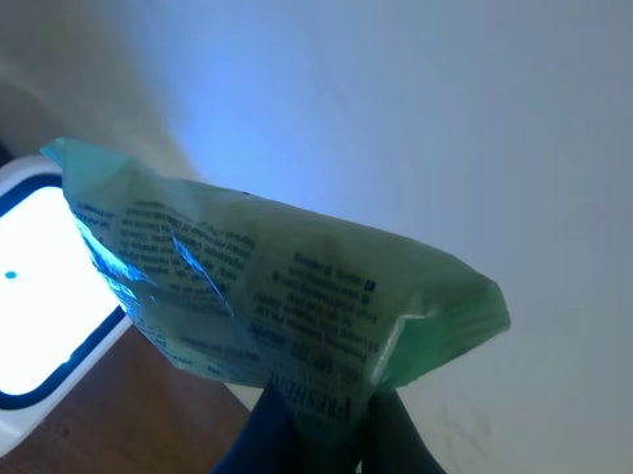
Q: What is the distance between point (181,421) and point (41,157), measured point to point, in inches? Just the number.
A: 9.1
Q: How far is point (168,390) from point (567,162), in inches? Just the number.
A: 12.0
Q: Has point (168,390) got more than 6 inches of space between it and the camera? Reply YES or NO.
A: YES
